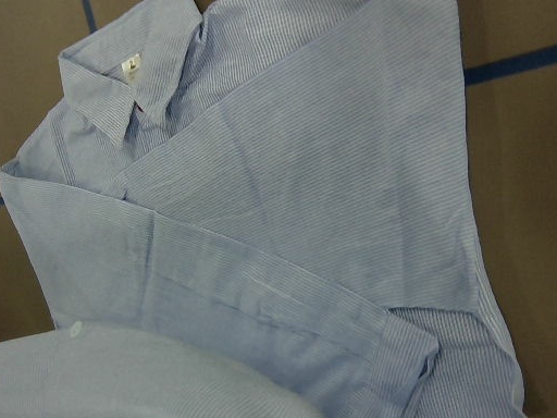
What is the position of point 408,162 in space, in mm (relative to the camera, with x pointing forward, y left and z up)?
(335, -86, 30)

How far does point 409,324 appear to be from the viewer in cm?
35.8

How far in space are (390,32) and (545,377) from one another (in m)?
0.24

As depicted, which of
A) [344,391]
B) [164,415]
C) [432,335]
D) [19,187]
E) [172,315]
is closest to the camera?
[164,415]

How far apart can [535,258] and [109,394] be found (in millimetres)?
266

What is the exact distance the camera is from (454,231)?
1.080 ft

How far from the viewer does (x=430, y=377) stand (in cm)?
36.0

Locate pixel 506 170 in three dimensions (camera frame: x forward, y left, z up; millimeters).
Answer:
(309, -138, 23)

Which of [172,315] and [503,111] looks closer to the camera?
[503,111]

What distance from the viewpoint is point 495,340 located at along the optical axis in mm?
329

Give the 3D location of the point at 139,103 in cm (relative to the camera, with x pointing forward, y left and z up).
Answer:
(44.9, 12.3, 9.3)

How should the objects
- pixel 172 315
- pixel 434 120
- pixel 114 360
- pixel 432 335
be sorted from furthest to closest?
pixel 172 315 → pixel 432 335 → pixel 434 120 → pixel 114 360

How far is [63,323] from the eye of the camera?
1.955 ft

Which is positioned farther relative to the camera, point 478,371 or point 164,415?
point 478,371

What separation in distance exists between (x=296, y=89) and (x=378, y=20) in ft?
0.24

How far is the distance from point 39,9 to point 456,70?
1.384 feet

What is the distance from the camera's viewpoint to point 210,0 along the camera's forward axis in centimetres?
40.0

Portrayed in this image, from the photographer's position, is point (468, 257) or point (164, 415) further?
point (468, 257)

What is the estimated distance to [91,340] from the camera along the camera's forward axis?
325mm

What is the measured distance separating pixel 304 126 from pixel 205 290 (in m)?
0.18

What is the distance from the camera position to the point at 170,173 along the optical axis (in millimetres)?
454

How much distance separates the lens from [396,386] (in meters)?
0.37

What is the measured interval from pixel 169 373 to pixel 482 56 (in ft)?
0.84
